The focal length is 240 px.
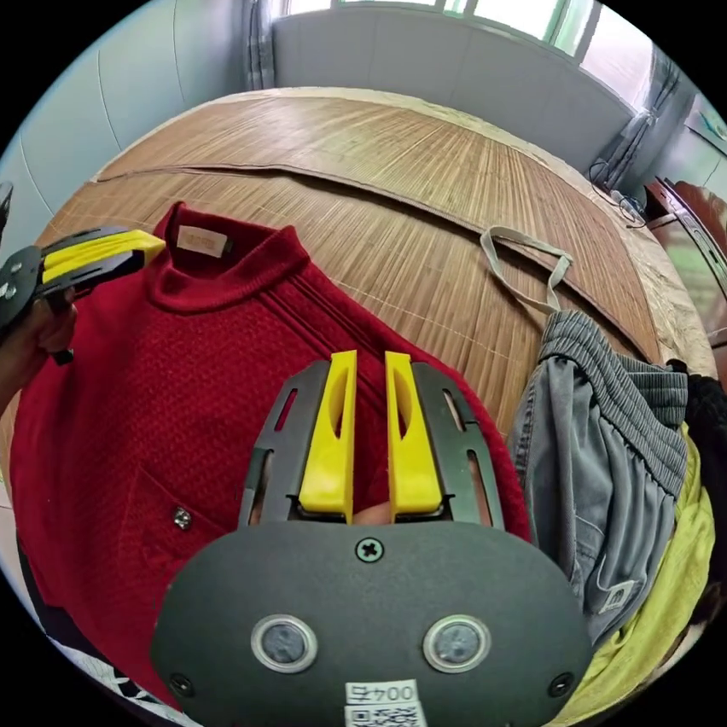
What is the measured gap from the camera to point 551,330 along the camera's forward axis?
0.571 ft

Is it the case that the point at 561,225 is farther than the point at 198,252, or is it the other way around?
the point at 561,225

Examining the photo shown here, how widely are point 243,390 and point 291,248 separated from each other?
12.7 cm

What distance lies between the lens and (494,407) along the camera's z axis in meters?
0.180

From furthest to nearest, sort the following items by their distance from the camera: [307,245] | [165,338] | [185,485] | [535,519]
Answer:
1. [307,245]
2. [165,338]
3. [185,485]
4. [535,519]

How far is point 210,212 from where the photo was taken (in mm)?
239

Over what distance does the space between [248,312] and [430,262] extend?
18.1 centimetres

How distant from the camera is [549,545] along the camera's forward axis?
8.9 cm

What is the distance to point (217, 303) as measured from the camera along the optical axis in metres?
0.183

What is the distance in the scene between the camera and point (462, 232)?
25.4 cm

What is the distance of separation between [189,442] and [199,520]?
0.188ft

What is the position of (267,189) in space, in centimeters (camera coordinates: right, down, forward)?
(-13.0, -23.1, 25.8)

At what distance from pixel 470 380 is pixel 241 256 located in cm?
23.7

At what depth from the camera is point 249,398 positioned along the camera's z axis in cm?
15.9

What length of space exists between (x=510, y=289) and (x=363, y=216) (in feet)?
0.599

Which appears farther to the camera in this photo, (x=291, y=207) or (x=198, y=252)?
(x=291, y=207)

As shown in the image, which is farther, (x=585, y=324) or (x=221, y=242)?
(x=221, y=242)

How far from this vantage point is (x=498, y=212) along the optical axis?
27.1 centimetres

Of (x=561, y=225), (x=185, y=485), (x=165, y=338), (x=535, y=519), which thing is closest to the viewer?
(x=535, y=519)

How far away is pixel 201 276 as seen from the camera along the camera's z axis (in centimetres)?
19.3

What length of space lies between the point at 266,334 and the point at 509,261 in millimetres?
277

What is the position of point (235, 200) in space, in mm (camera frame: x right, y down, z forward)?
(-170, -213, 248)

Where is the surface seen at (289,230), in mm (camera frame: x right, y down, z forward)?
(-68, -121, 195)
